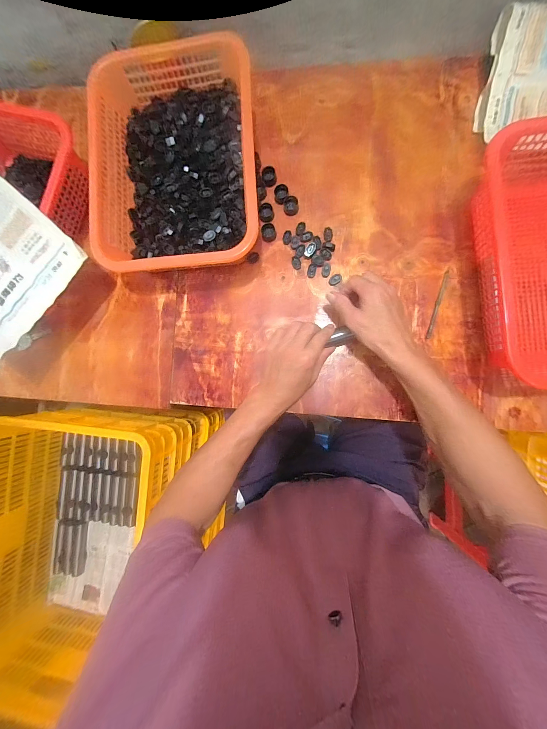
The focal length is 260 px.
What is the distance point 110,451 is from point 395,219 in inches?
34.69

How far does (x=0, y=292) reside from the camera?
15.15 inches

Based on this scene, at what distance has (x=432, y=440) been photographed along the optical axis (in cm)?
34.5

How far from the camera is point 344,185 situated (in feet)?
1.433

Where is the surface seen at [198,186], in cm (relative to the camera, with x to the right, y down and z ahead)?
(-12.7, -30.2, 43.6)

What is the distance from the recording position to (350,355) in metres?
0.427

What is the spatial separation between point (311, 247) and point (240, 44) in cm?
29.2

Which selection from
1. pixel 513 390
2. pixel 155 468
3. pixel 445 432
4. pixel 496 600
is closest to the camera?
pixel 496 600

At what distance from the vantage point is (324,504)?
344 millimetres

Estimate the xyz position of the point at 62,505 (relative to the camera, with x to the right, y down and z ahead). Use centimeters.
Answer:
(-60.8, 40.6, 73.9)

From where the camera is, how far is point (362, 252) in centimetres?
43.0

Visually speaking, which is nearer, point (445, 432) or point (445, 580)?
point (445, 580)

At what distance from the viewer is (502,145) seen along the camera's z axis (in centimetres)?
32.2

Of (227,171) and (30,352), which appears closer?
(227,171)

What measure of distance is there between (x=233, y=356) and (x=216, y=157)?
0.329 m

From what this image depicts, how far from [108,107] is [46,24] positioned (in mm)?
171

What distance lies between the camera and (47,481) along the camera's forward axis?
0.722m

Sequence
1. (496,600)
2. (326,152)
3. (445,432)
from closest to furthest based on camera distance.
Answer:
(496,600)
(445,432)
(326,152)

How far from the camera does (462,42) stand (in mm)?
403

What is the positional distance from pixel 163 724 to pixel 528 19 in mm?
835

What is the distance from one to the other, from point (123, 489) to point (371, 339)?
2.551 feet

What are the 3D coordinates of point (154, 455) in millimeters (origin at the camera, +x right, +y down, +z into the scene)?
(-250, 192, 539)

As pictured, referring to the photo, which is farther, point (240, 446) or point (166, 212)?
point (166, 212)
